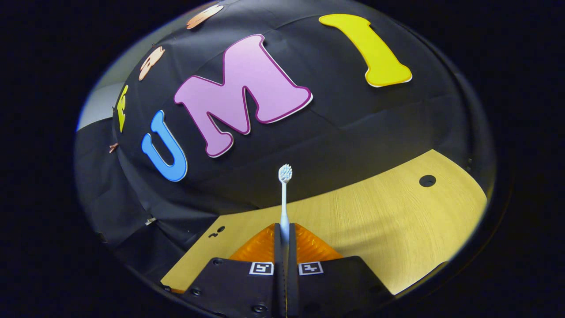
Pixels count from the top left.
further back: the spot at (236, 191) or the spot at (393, 114): the spot at (236, 191)
measured depth of the spot at (224, 249): 0.42 m
depth of the spot at (237, 166): 0.43 m
which farther the spot at (258, 141) vs the spot at (241, 230): the spot at (241, 230)
